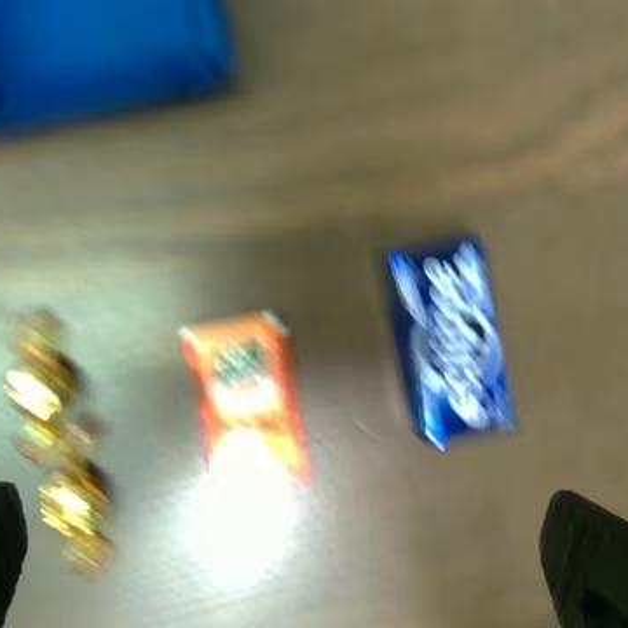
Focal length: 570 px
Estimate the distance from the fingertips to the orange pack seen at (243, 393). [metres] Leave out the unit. 0.119
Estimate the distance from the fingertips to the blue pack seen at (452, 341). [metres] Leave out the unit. 0.135
